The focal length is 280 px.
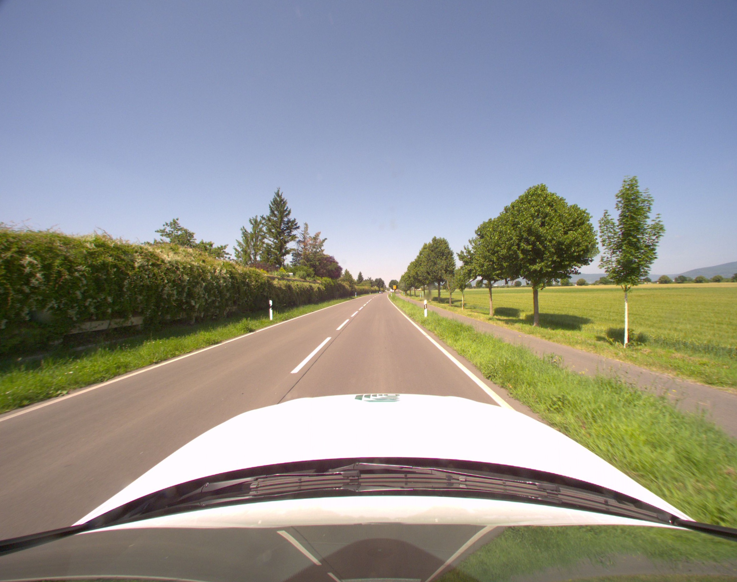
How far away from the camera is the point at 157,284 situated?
9.14 meters

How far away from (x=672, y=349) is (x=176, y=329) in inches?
738

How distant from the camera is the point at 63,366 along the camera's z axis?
17.8ft

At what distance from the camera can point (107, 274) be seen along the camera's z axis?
7.59 m

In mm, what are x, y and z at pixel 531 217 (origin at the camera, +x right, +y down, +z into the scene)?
(8692, -3886, 15161)

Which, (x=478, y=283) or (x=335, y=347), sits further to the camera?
(x=478, y=283)

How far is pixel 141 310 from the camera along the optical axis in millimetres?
8967

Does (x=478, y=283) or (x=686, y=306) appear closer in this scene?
(x=478, y=283)

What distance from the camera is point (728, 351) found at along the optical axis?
32.0 feet

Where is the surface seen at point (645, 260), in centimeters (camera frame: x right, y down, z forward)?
(1026, -107, 1042)

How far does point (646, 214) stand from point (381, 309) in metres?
17.0

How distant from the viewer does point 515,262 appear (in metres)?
15.9

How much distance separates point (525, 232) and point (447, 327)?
366 inches

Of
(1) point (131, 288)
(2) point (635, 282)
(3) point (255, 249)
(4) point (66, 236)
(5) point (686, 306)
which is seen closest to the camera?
(4) point (66, 236)

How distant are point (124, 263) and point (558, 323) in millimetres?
23244

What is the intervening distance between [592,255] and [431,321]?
995cm

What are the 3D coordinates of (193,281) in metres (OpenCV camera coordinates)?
(-7.21, -0.30, 11.05)

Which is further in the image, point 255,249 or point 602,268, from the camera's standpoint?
point 255,249

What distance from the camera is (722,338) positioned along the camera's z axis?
10.7 metres

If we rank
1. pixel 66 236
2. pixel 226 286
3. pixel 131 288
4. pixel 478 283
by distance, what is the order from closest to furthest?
pixel 66 236, pixel 131 288, pixel 226 286, pixel 478 283

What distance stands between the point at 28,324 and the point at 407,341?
904 centimetres

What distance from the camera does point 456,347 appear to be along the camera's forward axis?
6.96 metres

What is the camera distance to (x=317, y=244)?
4223cm
